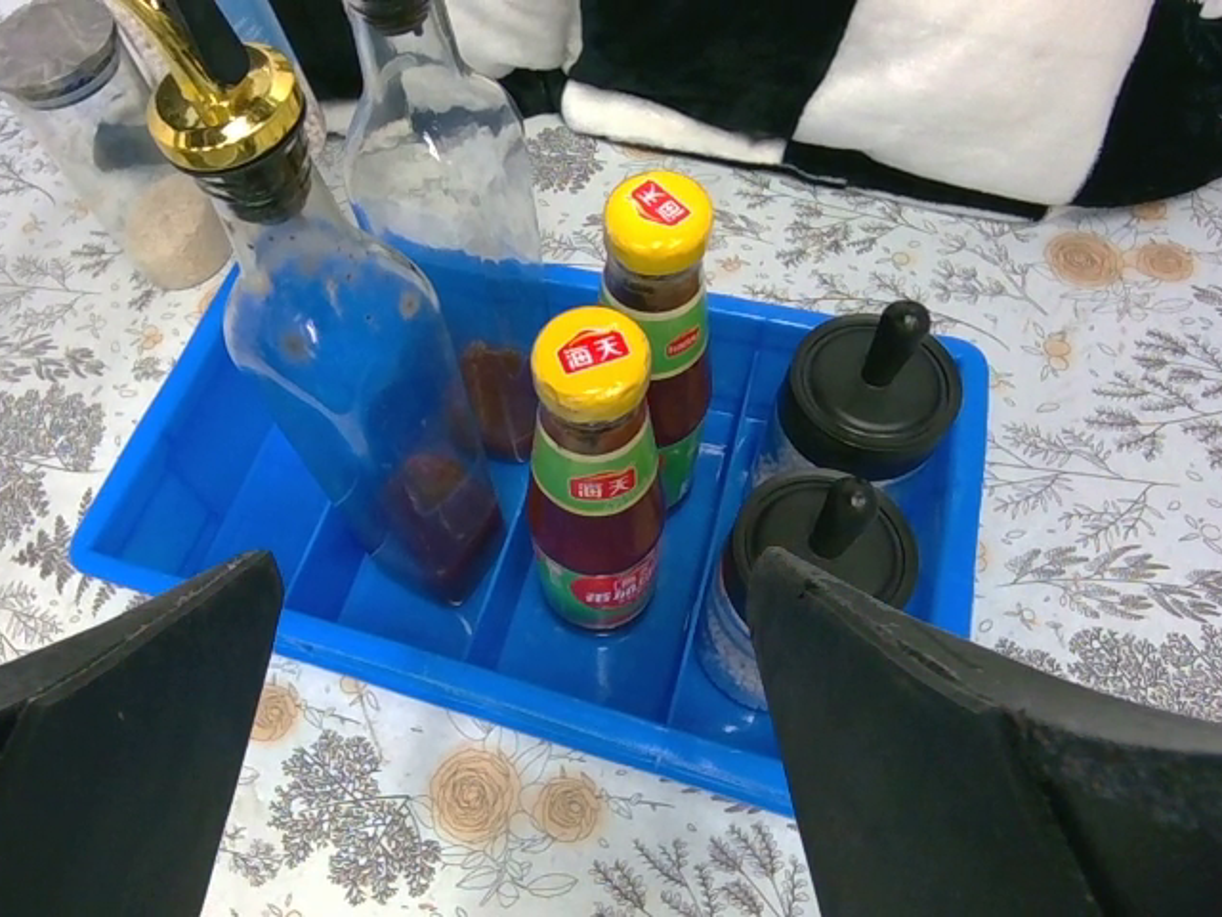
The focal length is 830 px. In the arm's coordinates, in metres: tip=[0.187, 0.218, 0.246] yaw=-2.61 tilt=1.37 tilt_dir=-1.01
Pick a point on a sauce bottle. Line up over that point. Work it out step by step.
Sauce bottle: pixel (598, 482)
Spot straight below the gripper: (574, 745)
Gap right in the picture ~ 0.016 m
Gap up in the picture ~ 0.064 m
Picture right, in the arm's axes = (cos(yaw), sin(yaw)) = (cos(-2.61), sin(-2.61)) = (-0.862, -0.507)
Picture up, in the arm's axes = (-sin(yaw), cos(yaw)) = (0.507, -0.862)
Move = gap right * picture right + gap up * picture up = 0.016 * (-0.862, -0.507) + 0.064 * (0.507, -0.862) = (0.019, -0.063) m
New position = tip + move = (0.187, 0.218) + (0.019, -0.063) = (0.206, 0.155) m
Length of the move = sqrt(0.019**2 + (-0.063)**2) = 0.066 m
Lined up to begin with (within 0.02 m)? 0.066 >= 0.02, so no
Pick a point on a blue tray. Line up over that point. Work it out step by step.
Blue tray: pixel (210, 495)
Spot straight below the gripper: (574, 745)
Gap right in the picture ~ -0.181 m
Gap up in the picture ~ 0.130 m
Picture right, in the arm's axes = (cos(yaw), sin(yaw)) = (cos(-2.61), sin(-2.61)) = (-0.862, -0.507)
Picture up, in the arm's axes = (-sin(yaw), cos(yaw)) = (0.507, -0.862)
Move = gap right * picture right + gap up * picture up = -0.181 * (-0.862, -0.507) + 0.130 * (0.507, -0.862) = (0.222, -0.020) m
New position = tip + move = (0.187, 0.218) + (0.222, -0.020) = (0.409, 0.198) m
Length of the move = sqrt(0.222**2 + (-0.020)**2) = 0.223 m
Lined up to begin with (within 0.02 m)? 0.223 >= 0.02, so no
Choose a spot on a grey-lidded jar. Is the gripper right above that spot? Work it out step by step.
Grey-lidded jar: pixel (52, 58)
Spot straight below the gripper: (574, 745)
Gap right in the picture ~ -0.234 m
Gap up in the picture ~ 0.304 m
Picture right, in the arm's axes = (cos(yaw), sin(yaw)) = (cos(-2.61), sin(-2.61)) = (-0.862, -0.507)
Picture up, in the arm's axes = (-sin(yaw), cos(yaw)) = (0.507, -0.862)
Move = gap right * picture right + gap up * picture up = -0.234 * (-0.862, -0.507) + 0.304 * (0.507, -0.862) = (0.356, -0.143) m
New position = tip + move = (0.187, 0.218) + (0.356, -0.143) = (0.543, 0.075) m
Length of the move = sqrt(0.356**2 + (-0.143)**2) = 0.384 m
Lined up (within 0.02 m)? 0.384 >= 0.02, so no
